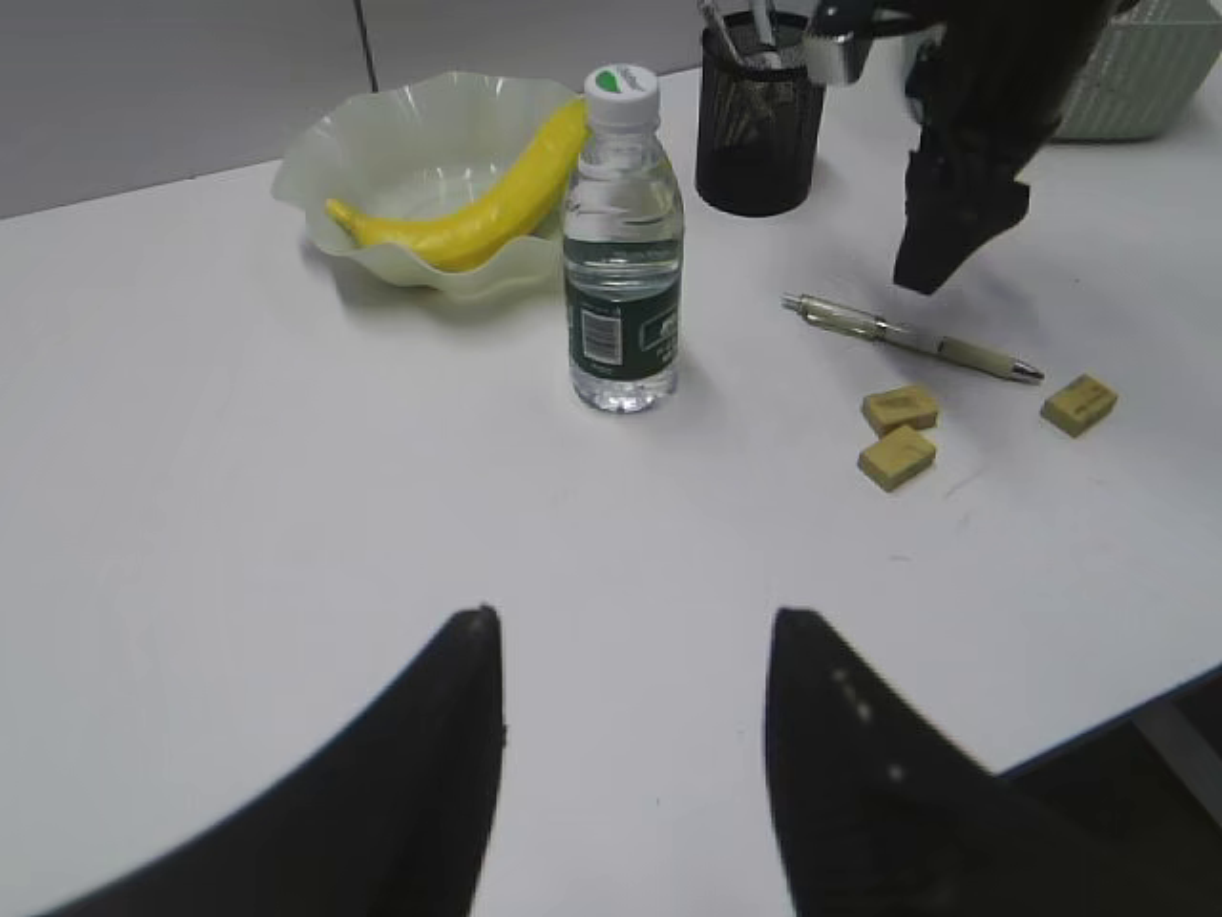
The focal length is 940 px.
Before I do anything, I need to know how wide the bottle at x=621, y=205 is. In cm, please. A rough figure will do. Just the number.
5
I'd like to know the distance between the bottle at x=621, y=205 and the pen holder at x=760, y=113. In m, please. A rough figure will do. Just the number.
0.20
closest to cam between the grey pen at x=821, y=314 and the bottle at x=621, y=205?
bottle
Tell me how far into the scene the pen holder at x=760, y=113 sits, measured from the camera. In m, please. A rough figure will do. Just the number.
0.57
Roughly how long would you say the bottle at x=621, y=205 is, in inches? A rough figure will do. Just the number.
7
